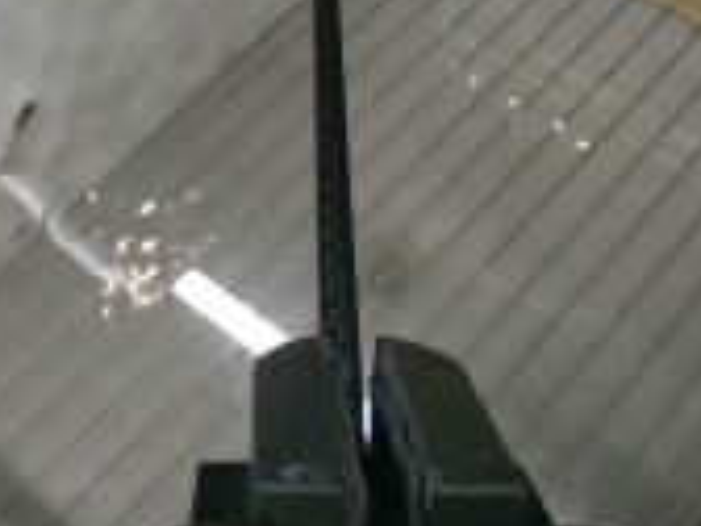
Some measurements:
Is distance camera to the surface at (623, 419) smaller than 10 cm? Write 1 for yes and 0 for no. 0
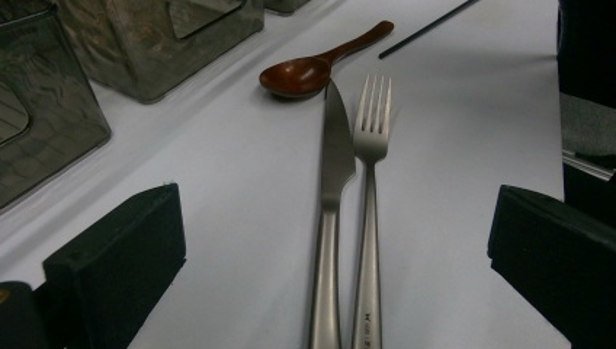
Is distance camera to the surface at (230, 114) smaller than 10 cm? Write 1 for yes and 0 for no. 0
